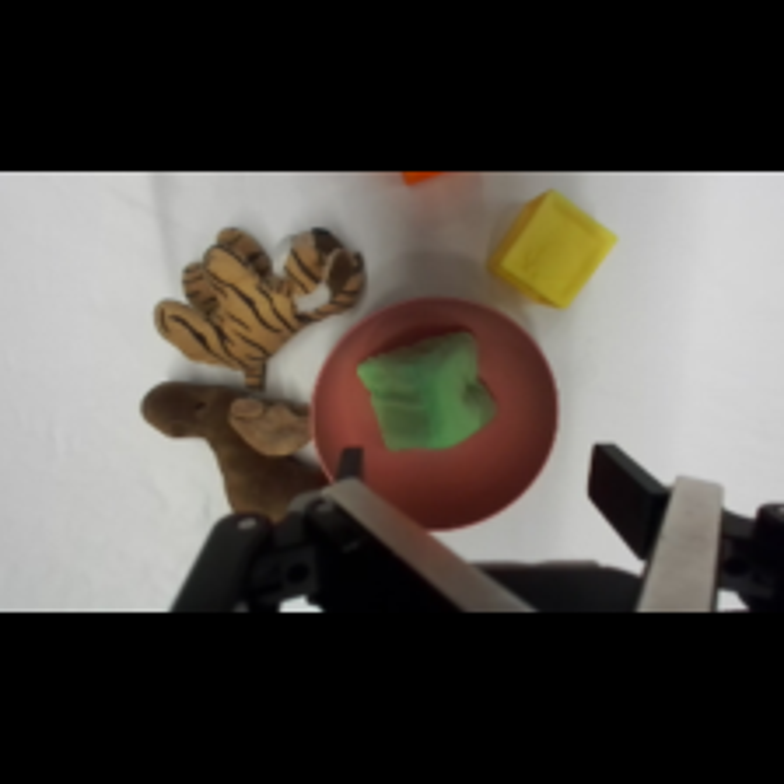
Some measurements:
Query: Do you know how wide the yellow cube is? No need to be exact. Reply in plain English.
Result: 6cm, roughly.
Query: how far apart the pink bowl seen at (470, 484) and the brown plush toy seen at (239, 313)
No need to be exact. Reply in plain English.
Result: I get 22cm.
